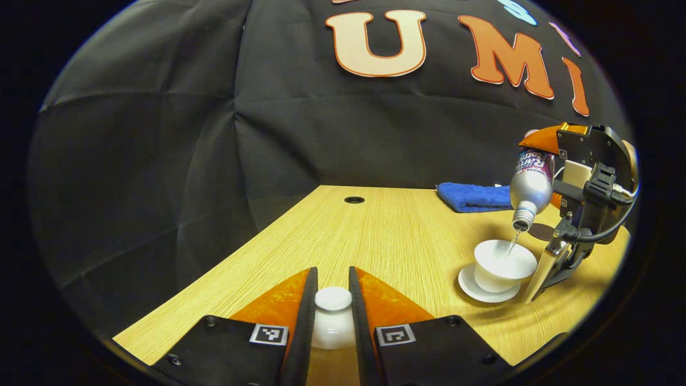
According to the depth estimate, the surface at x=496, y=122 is 470 mm from the camera.
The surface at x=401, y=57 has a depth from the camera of 469 mm.
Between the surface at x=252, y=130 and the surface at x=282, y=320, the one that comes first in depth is the surface at x=282, y=320.
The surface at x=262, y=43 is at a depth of 472 mm.
